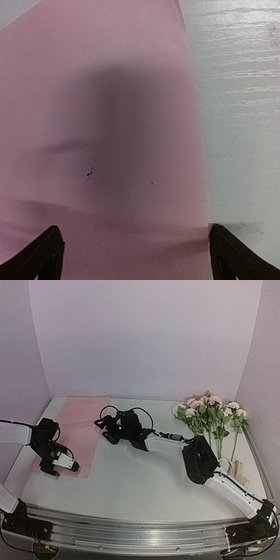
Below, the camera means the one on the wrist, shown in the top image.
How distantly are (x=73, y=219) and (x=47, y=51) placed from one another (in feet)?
0.321

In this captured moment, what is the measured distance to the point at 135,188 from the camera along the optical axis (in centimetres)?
9.2

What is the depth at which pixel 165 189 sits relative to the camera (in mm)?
89

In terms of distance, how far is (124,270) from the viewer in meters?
0.127

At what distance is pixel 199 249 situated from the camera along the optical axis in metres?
0.101

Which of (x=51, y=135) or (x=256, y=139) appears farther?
(x=51, y=135)

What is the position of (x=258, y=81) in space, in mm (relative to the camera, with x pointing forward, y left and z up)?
(62, -43, 21)

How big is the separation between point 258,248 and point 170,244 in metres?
0.055

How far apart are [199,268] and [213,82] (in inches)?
4.51

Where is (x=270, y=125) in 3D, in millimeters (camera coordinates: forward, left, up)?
(67, -51, 6)

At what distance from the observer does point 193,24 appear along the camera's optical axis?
60 mm

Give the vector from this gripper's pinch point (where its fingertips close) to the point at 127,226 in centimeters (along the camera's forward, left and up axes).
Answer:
(1.0, 0.6, 0.3)

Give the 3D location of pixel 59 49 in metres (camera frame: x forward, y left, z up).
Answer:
(0.074, 0.034, 0.039)

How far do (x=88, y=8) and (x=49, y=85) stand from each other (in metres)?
0.038

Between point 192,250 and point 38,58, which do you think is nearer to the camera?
point 38,58

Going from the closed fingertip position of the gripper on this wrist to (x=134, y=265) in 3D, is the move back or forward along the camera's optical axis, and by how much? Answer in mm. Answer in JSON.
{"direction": "forward", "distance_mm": 27}

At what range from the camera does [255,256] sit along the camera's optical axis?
0.199 feet

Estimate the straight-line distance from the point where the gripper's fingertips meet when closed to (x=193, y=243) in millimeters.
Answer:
33

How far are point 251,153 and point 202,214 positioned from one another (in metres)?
0.038

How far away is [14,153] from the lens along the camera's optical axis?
105mm

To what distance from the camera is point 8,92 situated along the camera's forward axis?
89mm

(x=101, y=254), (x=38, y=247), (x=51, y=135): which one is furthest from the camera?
(x=101, y=254)

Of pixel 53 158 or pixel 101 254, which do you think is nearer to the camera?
pixel 53 158

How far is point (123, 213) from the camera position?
0.101 meters

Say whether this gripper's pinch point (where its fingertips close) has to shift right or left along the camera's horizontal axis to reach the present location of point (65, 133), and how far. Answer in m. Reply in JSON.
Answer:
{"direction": "left", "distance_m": 0.034}

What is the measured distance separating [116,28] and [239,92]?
5.1 cm

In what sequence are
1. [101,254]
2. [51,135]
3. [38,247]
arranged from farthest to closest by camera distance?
[101,254] → [51,135] → [38,247]
